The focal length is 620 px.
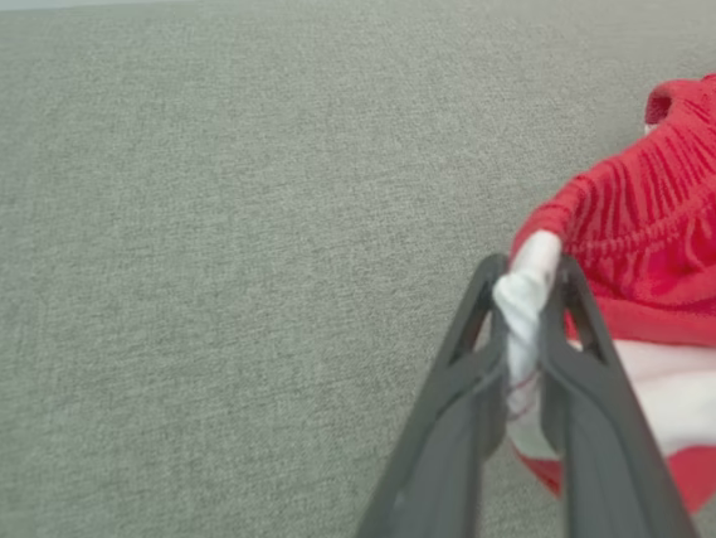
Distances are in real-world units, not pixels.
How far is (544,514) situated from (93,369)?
0.13 metres

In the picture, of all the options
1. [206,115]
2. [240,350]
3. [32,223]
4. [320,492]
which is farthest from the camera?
[206,115]

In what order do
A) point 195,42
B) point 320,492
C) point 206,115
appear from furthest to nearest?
point 195,42 → point 206,115 → point 320,492

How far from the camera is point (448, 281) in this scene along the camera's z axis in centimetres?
19.9

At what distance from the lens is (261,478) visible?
168mm

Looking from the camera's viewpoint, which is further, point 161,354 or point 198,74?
point 198,74

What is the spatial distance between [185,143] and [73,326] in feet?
0.27

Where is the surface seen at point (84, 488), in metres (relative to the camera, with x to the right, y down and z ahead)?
(-0.064, 0.052, 0.170)

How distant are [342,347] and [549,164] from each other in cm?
11.1

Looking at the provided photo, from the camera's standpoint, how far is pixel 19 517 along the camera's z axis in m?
0.17

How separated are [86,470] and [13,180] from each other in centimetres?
11.7

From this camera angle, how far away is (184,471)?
171 mm

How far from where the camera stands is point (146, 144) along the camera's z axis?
0.815 ft

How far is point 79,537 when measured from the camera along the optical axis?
164mm

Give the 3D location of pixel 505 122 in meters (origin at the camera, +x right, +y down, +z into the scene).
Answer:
(0.061, -0.062, 0.252)

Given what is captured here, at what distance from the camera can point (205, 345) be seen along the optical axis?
0.19 m

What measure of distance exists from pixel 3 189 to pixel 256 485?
0.469ft

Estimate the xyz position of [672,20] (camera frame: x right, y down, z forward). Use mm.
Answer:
(181, -146, 320)

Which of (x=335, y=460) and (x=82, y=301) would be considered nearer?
(x=335, y=460)

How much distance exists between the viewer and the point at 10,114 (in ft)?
0.88

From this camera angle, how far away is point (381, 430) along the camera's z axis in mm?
172

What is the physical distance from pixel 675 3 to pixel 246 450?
13.86 inches

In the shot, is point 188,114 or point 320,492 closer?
point 320,492
